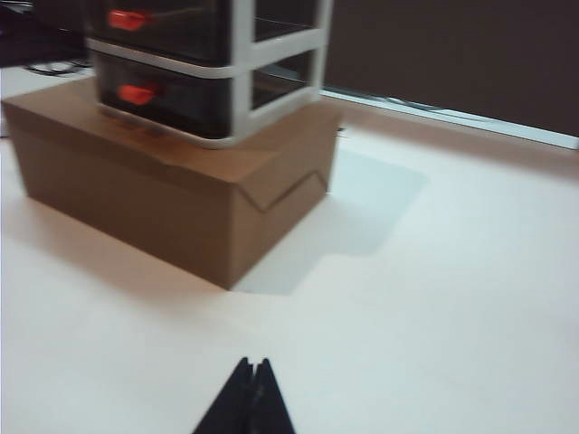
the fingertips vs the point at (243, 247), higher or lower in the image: Lower.
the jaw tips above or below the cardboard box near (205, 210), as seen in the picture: Below.
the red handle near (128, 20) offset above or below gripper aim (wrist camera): Up: 5 cm.
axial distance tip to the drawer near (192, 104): 21 cm.
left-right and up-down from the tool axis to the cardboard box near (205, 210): Left: 5 cm, down: 6 cm.
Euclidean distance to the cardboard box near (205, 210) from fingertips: 19 cm.
